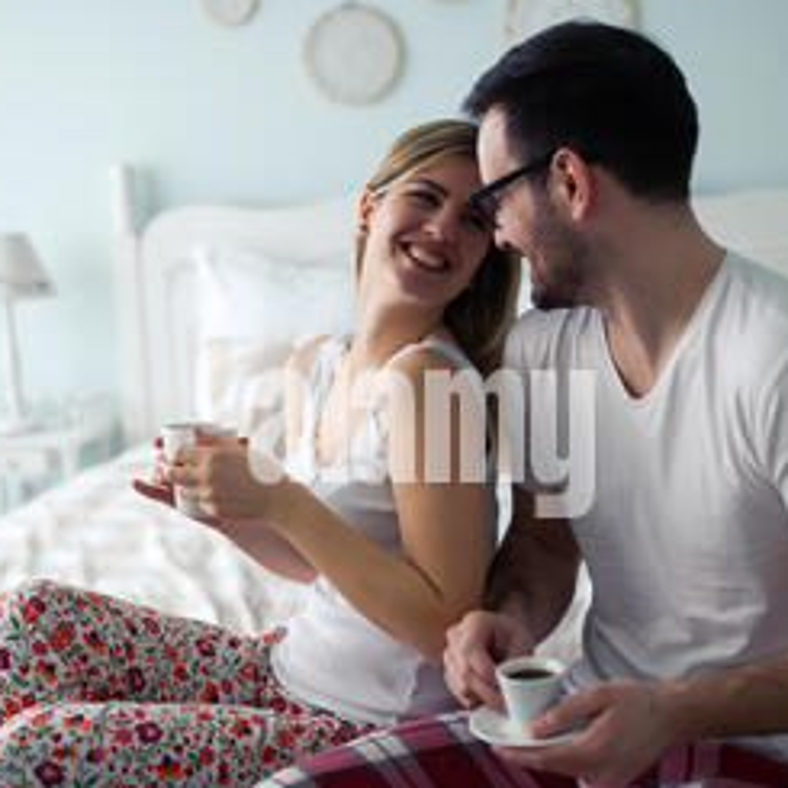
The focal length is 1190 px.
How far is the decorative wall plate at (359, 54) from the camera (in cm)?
316.0
